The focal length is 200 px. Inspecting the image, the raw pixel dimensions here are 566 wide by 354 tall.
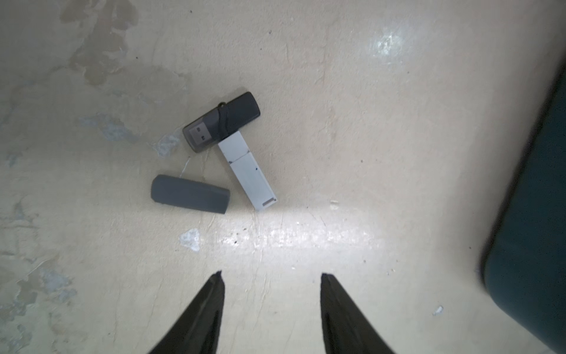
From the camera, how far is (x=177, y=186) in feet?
0.462

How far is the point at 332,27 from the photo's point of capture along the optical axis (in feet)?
0.456

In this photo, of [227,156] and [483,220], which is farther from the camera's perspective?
[483,220]

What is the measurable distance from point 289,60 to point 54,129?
0.168 metres

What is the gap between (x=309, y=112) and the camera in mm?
146

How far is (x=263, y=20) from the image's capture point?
0.444 feet

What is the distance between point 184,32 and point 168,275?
0.168 metres

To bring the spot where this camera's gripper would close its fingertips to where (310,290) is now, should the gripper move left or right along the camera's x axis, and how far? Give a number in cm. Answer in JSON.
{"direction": "right", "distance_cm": 2.9}

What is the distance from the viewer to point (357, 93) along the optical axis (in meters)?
0.147

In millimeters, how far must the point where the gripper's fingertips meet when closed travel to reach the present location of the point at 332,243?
82

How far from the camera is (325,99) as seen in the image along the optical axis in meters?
0.146

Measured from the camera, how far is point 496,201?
167 millimetres

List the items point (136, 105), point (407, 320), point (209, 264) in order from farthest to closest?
point (407, 320) → point (209, 264) → point (136, 105)

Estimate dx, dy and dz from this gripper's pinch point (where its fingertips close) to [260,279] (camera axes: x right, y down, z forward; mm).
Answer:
(-13, 31, 67)

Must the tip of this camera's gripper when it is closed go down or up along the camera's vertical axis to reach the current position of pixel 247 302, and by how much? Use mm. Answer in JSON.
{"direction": "down", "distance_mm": 51}

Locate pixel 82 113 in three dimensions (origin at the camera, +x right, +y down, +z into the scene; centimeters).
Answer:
(-13.2, -3.8, 13.5)

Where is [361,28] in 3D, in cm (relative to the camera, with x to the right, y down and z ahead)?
(6.0, -9.6, 14.0)

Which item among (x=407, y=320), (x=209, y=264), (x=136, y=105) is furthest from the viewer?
(x=407, y=320)

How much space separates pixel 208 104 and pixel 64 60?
96 millimetres

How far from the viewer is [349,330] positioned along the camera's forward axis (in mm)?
63

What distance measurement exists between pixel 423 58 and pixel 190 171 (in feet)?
0.620

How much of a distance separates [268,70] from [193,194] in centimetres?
9.8

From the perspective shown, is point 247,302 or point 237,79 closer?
point 237,79

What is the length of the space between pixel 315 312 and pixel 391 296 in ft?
0.223

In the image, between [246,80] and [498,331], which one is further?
[498,331]

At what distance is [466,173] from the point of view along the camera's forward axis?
0.532 ft

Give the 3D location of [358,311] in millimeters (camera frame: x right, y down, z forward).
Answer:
(29, 46, 70)
